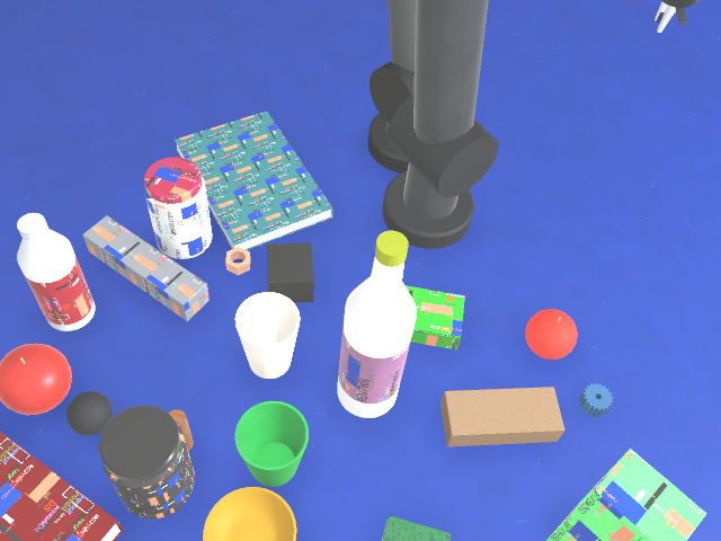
(1) Is it more than 190 cm from the camera to the ball located at (89, 413)?
Solution: No
(2) Can you tell me whether the bottle located at (53, 274) or pixel (131, 461) is closer to the camera?
Solution: Pixel (131, 461)
(3) The box located at (501, 416) is how far from the camera, in centimetres? Roughly is fine.
Solution: 89 cm
(4) What's the length of the vector from the box located at (501, 416) to pixel (55, 490), in centimetres? Roughly is fine.
Solution: 51 cm
(5) Is pixel (363, 377) nearer the camera than pixel (686, 520), or is it the reverse?
Solution: Pixel (686, 520)
